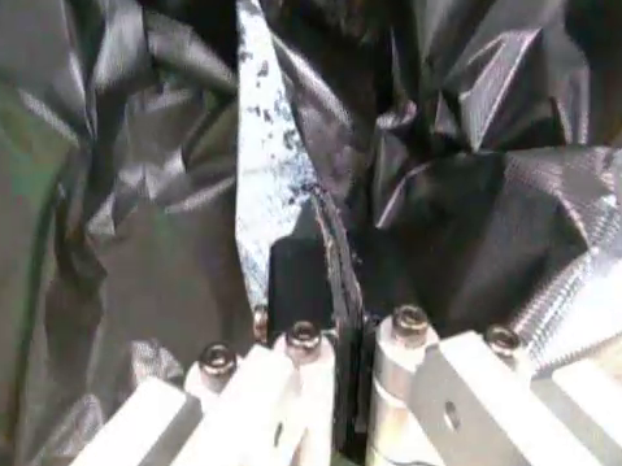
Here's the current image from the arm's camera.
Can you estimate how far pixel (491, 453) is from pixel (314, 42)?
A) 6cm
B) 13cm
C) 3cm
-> B) 13cm
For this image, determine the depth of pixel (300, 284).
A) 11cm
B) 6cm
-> A) 11cm
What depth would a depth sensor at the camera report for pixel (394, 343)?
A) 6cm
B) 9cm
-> B) 9cm
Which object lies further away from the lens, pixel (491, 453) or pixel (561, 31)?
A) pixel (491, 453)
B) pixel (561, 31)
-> B) pixel (561, 31)
